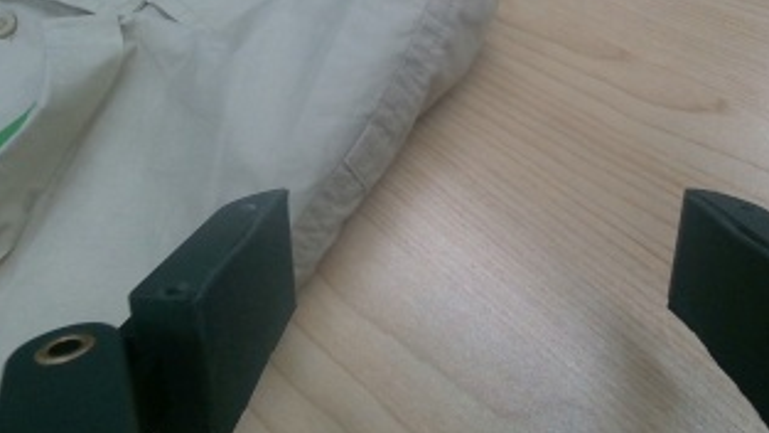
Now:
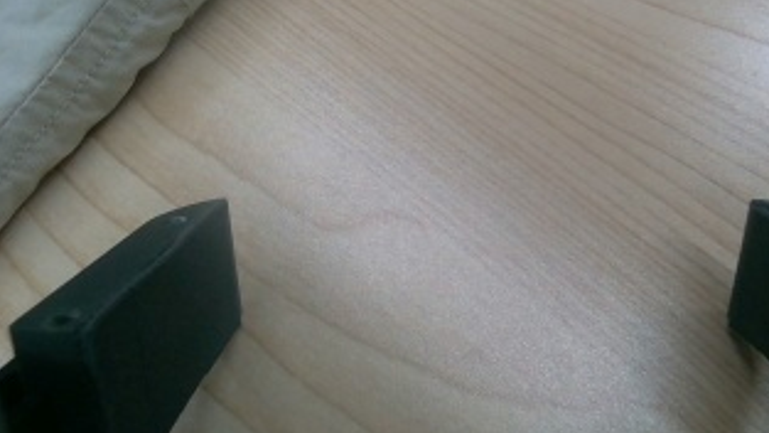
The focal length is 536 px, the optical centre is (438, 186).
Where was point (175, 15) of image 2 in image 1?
[356, 201]
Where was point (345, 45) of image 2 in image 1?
[502, 222]
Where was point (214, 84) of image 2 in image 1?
[387, 261]
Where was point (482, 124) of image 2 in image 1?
[641, 309]
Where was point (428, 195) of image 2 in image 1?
[597, 384]
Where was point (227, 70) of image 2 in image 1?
[397, 246]
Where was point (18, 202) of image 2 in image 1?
hidden
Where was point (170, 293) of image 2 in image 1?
on the gripper
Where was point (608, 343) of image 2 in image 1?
out of view
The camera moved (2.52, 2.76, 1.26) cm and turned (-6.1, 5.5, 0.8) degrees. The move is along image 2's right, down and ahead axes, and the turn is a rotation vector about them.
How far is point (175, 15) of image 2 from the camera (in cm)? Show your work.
Same point in image 1: (356, 201)
Lens distortion: small
Corrected for the turn = (356, 201) rotated by (6.1, -5.5, -0.8) degrees = (302, 145)
Disparity in y = 145 − 15 = 130 px
Pixels from centre = 145 − 186 = -41 px
Depth = (focal length × move down − pixels from centre × move ahead) / disparity = (536 × 2.76 − (-41) × 1.26) / 130 = (1479.36 − (-51.66)) / 130 = 1531.02 / 130 = 11.8 cm
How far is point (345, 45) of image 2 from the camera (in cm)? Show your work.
Same point in image 1: (502, 222)
Lens distortion: small
Corrected for the turn = (502, 222) rotated by (6.1, -5.5, -0.8) degrees = (450, 164)
Disparity in y = 164 − 45 = 119 px
Pixels from centre = 164 − 186 = -22 px
Depth = (focal length × move down − pixels from centre × move ahead) / disparity = (536 × 2.76 − (-22) × 1.26) / 119 = (1479.36 − (-27.72)) / 119 = 1507.08 / 119 = 12.7 cm
